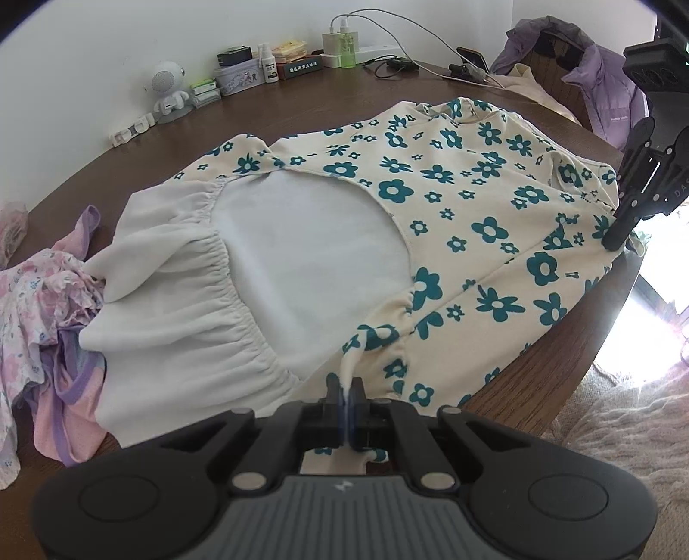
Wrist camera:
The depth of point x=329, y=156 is 30 cm.
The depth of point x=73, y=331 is 19 cm.
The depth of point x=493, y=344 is 17 cm.
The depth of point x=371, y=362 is 17 cm.
